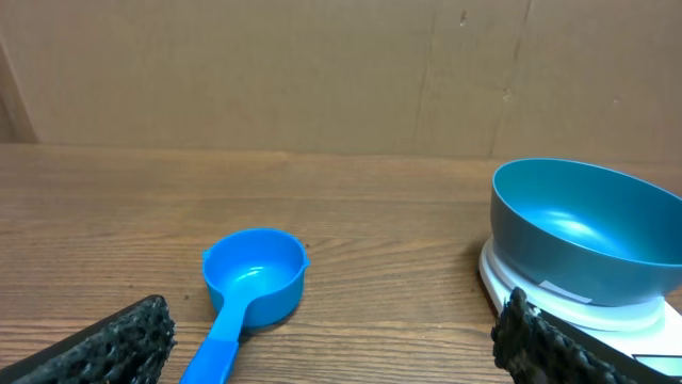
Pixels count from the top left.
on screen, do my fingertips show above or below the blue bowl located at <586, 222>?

In the photo, the fingertips are below the blue bowl located at <586, 222>.

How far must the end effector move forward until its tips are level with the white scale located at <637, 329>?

About 0.127 m, forward only.

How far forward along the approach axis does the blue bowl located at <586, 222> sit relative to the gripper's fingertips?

That'd be 0.244 m.

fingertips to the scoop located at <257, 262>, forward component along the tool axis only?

About 0.203 m, forward only.

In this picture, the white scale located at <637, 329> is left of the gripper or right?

Pretty sure it's right.

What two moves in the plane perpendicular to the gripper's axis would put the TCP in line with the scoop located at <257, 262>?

Shift 0.083 m left and 0.138 m down.

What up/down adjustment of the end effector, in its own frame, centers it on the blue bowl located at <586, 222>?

Move 0.116 m down.

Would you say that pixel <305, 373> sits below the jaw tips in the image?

Yes.

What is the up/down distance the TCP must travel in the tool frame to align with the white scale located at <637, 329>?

Should be 0.145 m down.

